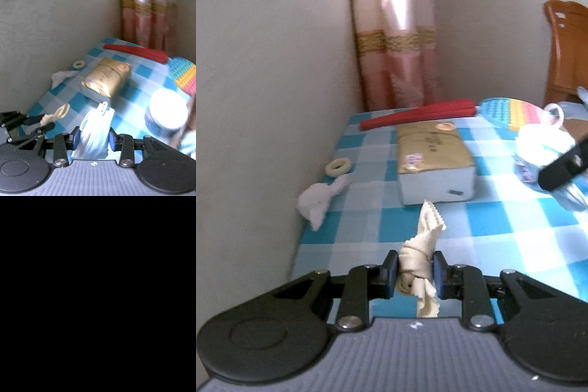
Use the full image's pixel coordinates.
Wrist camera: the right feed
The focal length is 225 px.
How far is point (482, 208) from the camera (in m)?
0.292
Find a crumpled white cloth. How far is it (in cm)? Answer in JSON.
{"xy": [317, 200], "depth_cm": 27.5}
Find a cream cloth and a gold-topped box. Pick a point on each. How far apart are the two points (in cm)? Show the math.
Cream cloth: at (423, 241), depth ≈ 15.1 cm
Gold-topped box: at (433, 160), depth ≈ 26.8 cm
Offset in the image plane ≈ 7.9 cm
Depth offset = 26.8 - 15.1 = 11.7 cm
Distance = √(offset in the image plane² + depth offset²) = √(7.9² + 11.7²) = 14.1 cm
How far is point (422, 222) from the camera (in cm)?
17.1
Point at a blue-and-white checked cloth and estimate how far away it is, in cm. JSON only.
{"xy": [494, 229], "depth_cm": 26.5}
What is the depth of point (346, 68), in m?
0.477
